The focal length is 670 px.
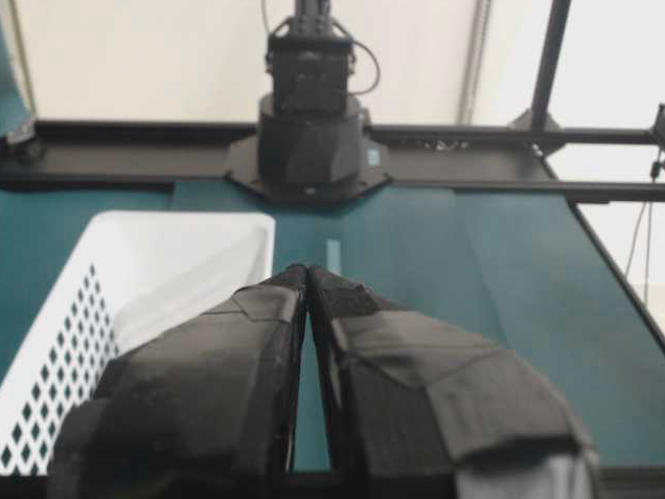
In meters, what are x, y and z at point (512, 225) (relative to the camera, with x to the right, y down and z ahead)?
(0.198, -0.026, 0.734)

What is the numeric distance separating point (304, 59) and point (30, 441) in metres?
0.480

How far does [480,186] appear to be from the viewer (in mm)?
793

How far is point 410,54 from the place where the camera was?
131.0 centimetres

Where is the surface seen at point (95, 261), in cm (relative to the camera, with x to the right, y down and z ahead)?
(-17.1, 0.8, 47.8)

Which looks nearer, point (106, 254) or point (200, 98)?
point (106, 254)

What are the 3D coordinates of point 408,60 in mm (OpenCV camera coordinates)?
(150, -374, 1315)

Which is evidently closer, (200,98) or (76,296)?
(76,296)

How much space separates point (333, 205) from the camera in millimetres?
739

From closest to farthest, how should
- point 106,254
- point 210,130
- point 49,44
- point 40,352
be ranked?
point 40,352 → point 106,254 → point 210,130 → point 49,44

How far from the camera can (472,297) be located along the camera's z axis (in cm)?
62.6

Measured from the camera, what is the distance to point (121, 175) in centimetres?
76.4

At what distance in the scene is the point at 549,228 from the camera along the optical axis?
732 millimetres

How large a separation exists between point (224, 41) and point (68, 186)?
63.1 cm

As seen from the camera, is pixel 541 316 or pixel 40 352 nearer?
pixel 40 352

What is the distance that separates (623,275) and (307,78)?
1.254 feet

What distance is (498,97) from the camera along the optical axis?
1.351 meters

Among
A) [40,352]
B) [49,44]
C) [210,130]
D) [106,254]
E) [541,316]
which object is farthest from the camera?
[49,44]

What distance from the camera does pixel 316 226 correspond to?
0.712 metres

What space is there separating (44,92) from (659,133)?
114.2 cm

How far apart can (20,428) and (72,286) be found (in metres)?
0.101

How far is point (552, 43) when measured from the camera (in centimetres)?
85.7

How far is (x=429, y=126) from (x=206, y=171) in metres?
0.311
